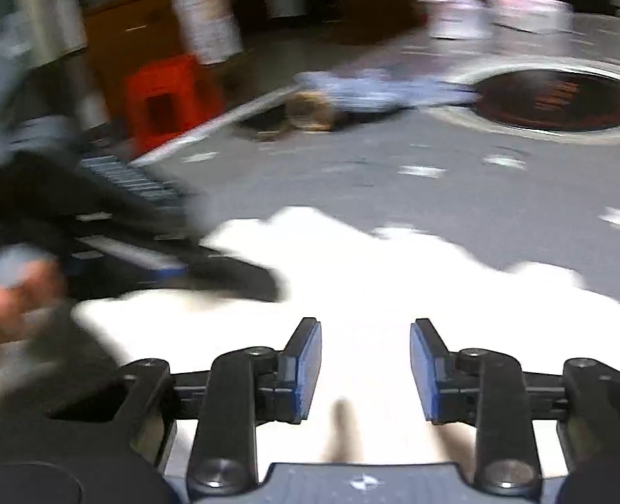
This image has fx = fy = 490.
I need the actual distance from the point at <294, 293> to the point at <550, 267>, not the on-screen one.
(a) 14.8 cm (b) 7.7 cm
a
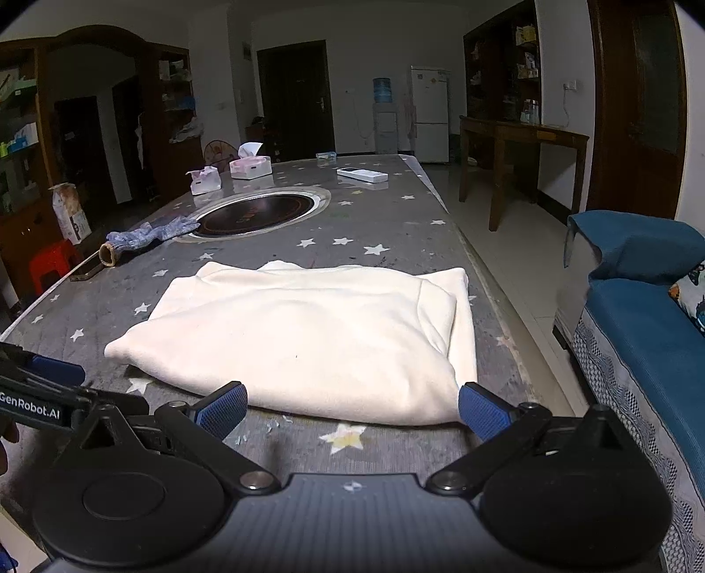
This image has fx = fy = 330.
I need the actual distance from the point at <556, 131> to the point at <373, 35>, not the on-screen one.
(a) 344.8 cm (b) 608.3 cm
a
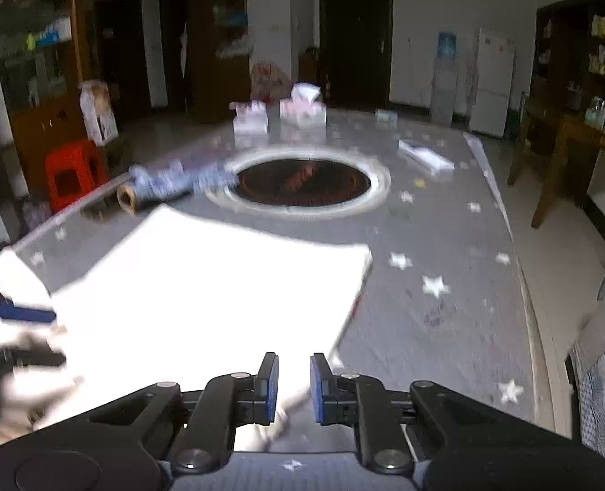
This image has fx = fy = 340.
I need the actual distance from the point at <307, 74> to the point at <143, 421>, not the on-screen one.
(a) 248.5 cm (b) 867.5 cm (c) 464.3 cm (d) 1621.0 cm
c
